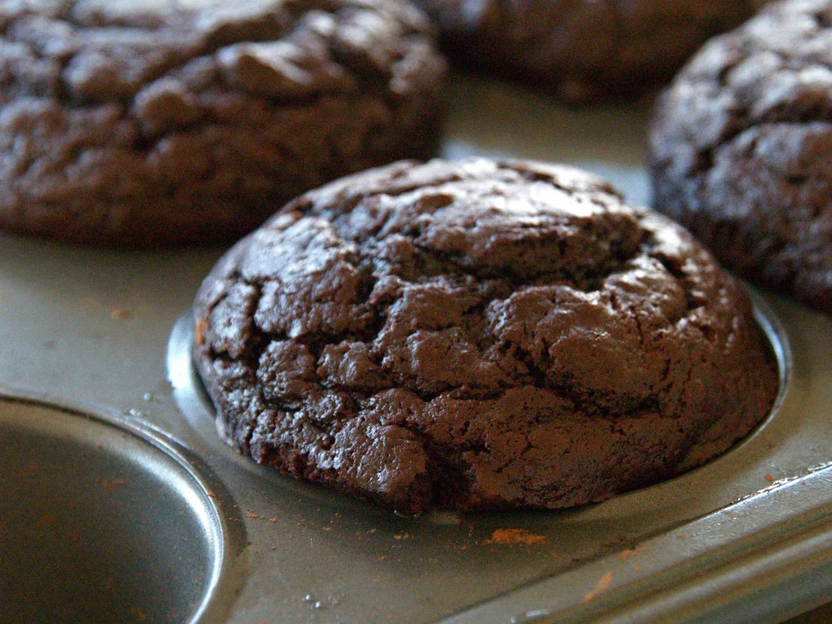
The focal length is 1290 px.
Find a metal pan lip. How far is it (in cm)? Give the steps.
Pixel: (205, 409)
Opposite edges: (180, 409), (790, 374)
Span in the image = sqrt((790 - 180)^2 + (409 - 374)^2) = 611 px
Physical span ≈ 7.5 cm
Distance = focal length * physical span / span in the image = 1290 * 7.5 / 611 = 15.8 cm
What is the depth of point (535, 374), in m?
0.14
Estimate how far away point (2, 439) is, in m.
0.15
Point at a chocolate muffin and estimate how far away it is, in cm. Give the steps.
Pixel: (477, 339)
Opposite edges: (194, 322), (768, 359)
Span in the image = sqrt((768 - 194)^2 + (359 - 322)^2) = 575 px
Physical span ≈ 6.5 cm
Distance = focal length * physical span / span in the image = 1290 * 6.5 / 575 = 14.6 cm
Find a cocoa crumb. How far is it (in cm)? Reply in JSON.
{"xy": [514, 536], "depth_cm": 13.6}
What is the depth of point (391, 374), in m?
0.14
